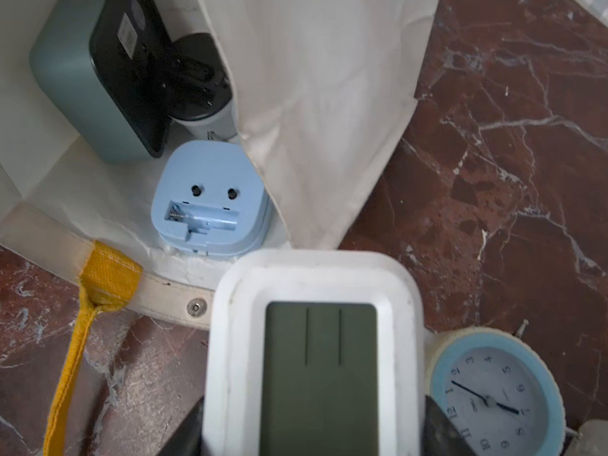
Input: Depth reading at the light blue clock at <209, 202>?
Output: 26.7 cm
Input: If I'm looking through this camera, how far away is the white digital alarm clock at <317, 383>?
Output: 7.8 cm
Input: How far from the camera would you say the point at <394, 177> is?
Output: 31.0 cm
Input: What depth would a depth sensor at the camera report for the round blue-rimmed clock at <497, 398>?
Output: 20.3 cm
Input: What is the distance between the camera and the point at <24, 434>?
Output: 25.3 cm
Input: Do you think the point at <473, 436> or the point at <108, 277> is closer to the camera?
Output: the point at <473, 436>
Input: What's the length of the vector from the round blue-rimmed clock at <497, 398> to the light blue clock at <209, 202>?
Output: 23.8 cm
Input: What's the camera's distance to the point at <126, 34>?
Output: 25.5 cm
